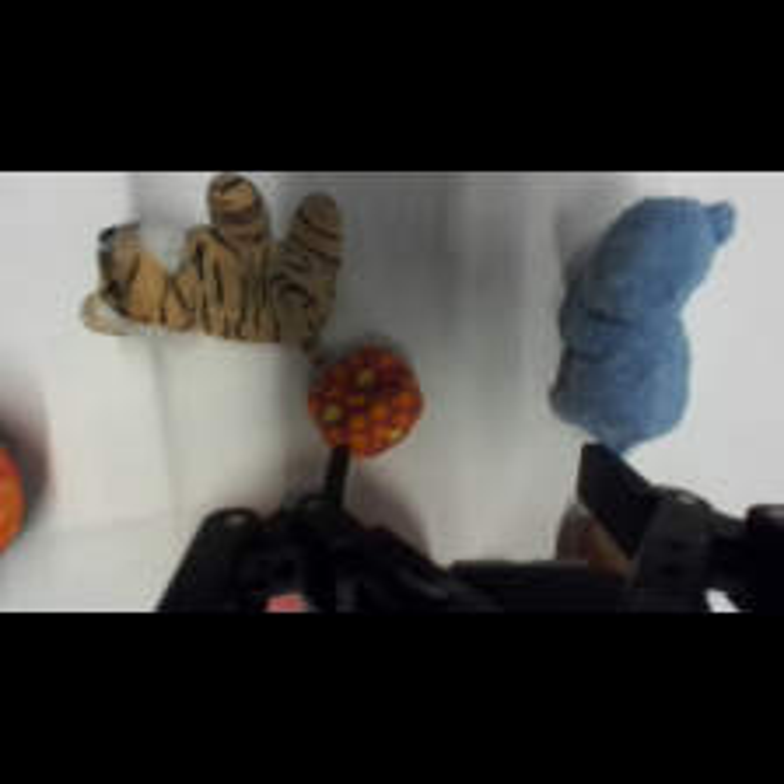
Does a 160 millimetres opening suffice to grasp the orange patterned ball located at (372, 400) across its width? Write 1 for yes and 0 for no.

1

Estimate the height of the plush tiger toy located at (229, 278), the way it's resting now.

about 82 millimetres

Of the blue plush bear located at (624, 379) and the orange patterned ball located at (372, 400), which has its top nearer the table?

the orange patterned ball

